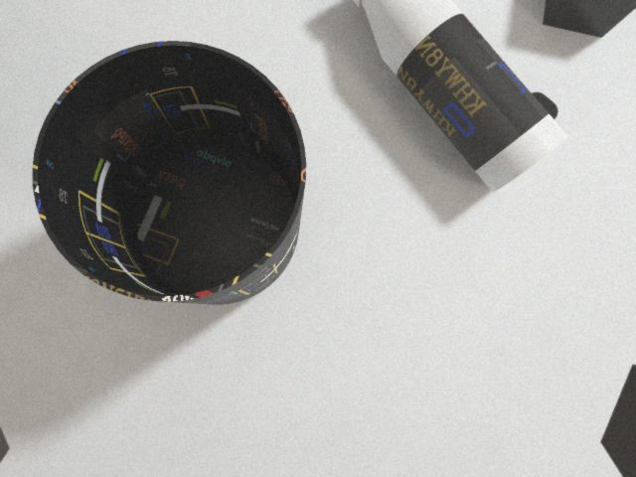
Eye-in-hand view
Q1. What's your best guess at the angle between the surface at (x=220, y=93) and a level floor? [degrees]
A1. 90°

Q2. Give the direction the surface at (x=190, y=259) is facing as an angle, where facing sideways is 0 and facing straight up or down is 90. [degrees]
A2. 90°

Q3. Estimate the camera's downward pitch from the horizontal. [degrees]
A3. 81°

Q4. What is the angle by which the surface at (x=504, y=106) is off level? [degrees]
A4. 10°

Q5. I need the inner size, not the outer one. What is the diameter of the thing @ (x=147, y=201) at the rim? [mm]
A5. 86mm

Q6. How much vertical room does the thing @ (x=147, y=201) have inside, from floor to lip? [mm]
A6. 102mm

